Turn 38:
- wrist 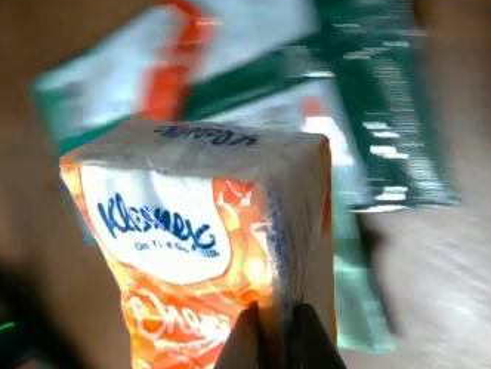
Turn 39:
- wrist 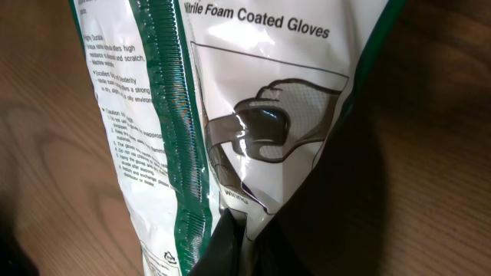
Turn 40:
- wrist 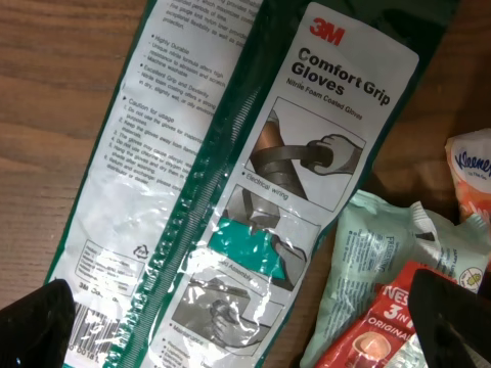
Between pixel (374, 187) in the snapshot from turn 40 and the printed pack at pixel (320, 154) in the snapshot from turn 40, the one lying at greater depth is pixel (374, 187) in the snapshot from turn 40.
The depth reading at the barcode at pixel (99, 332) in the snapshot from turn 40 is 18.6 cm.
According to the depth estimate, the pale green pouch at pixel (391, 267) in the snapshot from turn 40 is 17.0 cm from the camera.
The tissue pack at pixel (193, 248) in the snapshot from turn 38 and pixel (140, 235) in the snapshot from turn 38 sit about 1.3 cm from each other.
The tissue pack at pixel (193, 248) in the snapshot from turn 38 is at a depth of 9.1 cm.
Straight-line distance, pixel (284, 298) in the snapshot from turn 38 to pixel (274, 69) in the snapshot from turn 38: 15.8 cm.
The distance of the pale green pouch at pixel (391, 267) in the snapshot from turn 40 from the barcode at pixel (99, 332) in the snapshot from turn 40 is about 16.3 cm.
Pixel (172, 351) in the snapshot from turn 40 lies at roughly 18.7 cm from the camera.
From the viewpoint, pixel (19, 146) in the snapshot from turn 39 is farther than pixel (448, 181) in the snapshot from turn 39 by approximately 17.7 cm.
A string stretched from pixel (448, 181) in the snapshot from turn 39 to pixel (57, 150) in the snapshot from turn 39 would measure 35.1 cm.
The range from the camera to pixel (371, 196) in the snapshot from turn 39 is 14.8 cm.
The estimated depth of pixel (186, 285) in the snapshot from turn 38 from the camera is 9.7 cm.
